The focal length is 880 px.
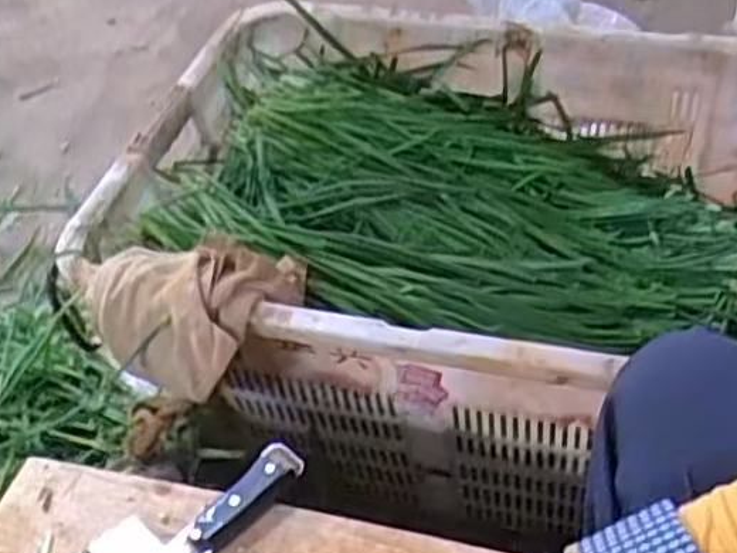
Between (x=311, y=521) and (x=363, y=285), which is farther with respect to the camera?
(x=363, y=285)

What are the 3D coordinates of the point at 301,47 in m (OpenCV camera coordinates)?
(-0.075, -0.262, 1.059)

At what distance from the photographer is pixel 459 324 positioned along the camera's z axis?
2.785ft

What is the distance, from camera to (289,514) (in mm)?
589

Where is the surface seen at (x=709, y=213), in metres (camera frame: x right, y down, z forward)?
(0.363, -0.067, 0.920)

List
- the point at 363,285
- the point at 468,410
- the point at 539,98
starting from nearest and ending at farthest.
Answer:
the point at 468,410
the point at 363,285
the point at 539,98

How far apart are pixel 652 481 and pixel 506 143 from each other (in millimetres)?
535

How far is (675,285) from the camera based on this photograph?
928mm

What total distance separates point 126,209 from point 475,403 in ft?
1.245

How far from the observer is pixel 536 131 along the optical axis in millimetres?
1089

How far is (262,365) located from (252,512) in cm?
23.5

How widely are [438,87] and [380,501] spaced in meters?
0.483

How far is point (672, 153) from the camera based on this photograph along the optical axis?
106.2 centimetres

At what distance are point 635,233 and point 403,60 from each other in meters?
0.347

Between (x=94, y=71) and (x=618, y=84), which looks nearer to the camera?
(x=618, y=84)

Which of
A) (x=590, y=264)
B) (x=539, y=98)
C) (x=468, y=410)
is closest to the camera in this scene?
(x=468, y=410)

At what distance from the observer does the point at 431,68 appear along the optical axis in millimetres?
1069

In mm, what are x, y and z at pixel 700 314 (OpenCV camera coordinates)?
(354, 39, 912)

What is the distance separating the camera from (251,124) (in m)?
0.965

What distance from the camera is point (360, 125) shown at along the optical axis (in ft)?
3.229

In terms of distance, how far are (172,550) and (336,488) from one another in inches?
15.13

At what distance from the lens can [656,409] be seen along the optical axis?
1.862ft

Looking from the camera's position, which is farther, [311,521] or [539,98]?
[539,98]
